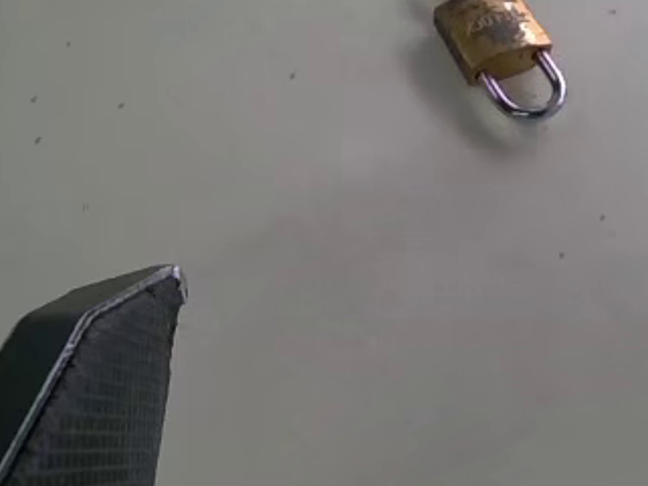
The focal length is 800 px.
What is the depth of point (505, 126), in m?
0.190
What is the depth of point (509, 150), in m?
0.187
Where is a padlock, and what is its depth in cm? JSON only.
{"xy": [493, 35], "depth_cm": 20.2}
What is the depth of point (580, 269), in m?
0.167
